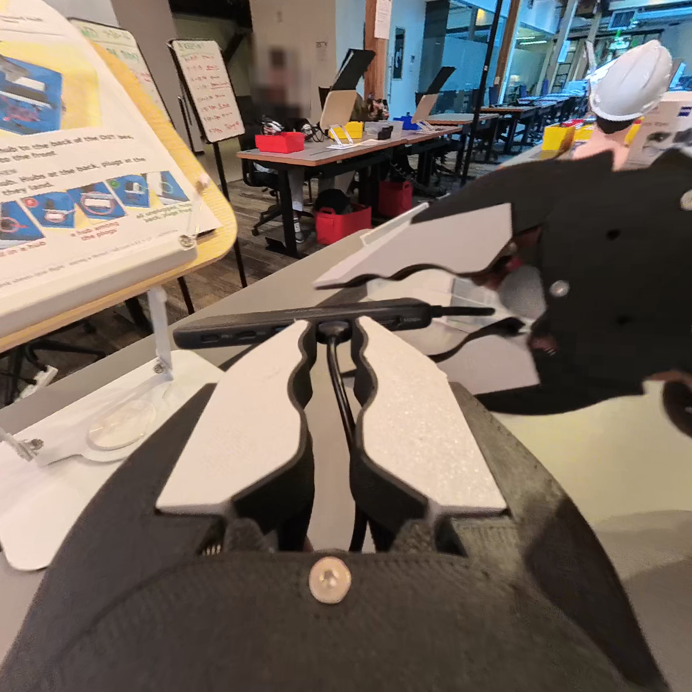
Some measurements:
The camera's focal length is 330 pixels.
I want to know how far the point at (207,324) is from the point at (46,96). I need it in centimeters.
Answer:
26.8
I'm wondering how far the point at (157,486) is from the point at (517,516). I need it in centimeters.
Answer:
6.9
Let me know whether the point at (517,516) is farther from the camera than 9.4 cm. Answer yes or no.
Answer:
No.
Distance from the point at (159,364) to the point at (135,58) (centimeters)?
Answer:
132.3
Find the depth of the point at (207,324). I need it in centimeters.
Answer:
14.8
